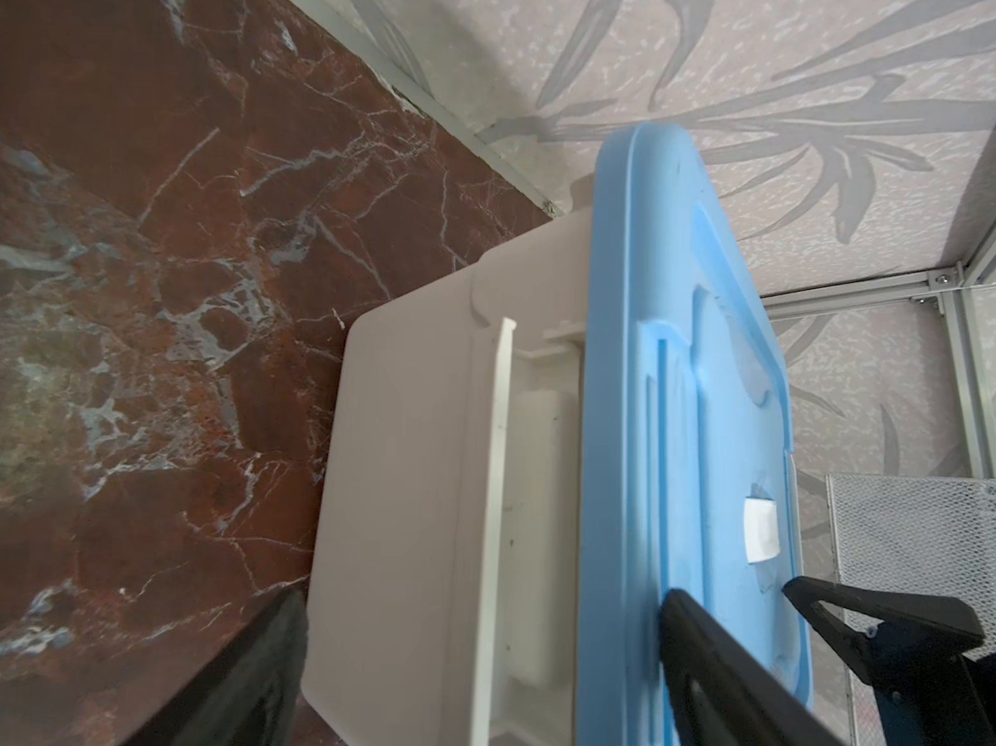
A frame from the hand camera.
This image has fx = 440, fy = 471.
How far is the fingertip position from the blue lid at (688, 435)? Reply in plain English.
=> Straight-line range from the fingertips to the blue lid at (688, 435): 7.9 cm.
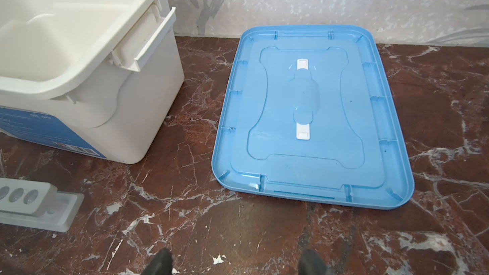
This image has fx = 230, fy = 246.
How far is the fingertip position from the blue lid at (309, 136)? Reply in plain English.
=> Straight-line range from the fingertips to the blue lid at (309, 136): 26.1 cm.
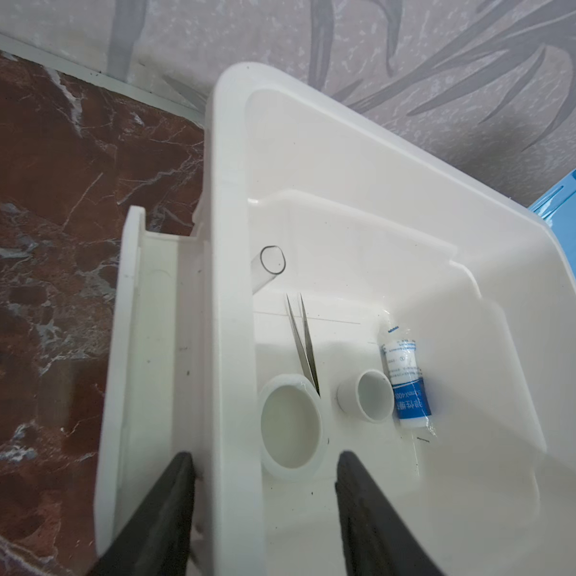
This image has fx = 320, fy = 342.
How far is the fingertip position from the tweezers at (305, 351)? Reply in plain English.
=> Straight-line range from the fingertips to the tweezers at (305, 351): 18.5 cm.
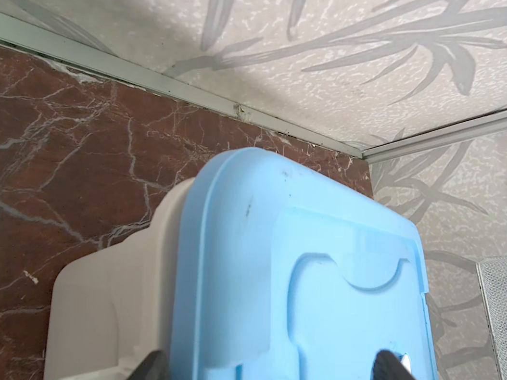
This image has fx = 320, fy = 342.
How far is the fingertip position from the blue lid at (300, 291)? Reply in plain English.
=> Straight-line range from the fingertips to the blue lid at (300, 291): 8.0 cm.
